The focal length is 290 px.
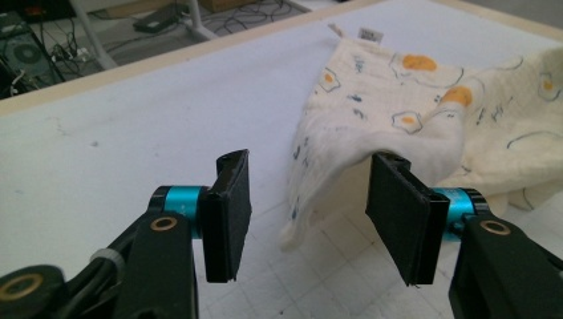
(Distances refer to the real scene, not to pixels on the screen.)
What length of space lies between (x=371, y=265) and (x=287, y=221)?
0.056 m

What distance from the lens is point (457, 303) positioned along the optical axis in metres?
0.070

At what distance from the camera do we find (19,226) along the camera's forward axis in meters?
0.189

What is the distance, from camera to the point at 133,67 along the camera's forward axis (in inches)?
13.28

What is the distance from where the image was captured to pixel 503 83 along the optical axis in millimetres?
254

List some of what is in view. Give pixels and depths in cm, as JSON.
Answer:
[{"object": "cloth", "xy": [399, 113], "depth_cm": 24.1}]

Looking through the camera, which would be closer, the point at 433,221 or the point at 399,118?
the point at 433,221

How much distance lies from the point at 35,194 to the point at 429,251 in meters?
0.253

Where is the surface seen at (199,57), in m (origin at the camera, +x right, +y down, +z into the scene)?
(-0.098, -0.121, 0.342)

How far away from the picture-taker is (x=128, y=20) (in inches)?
82.79

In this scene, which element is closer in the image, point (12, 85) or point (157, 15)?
point (12, 85)

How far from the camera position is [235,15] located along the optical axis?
2.130 meters

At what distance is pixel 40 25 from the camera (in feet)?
6.494

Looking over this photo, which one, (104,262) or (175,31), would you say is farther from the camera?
(175,31)

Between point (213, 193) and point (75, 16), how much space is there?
2.788m

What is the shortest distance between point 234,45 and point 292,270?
0.962ft

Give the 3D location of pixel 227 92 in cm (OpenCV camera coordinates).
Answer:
(-5.5, -6.8, 29.2)

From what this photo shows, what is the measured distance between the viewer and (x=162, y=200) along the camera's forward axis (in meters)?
0.079
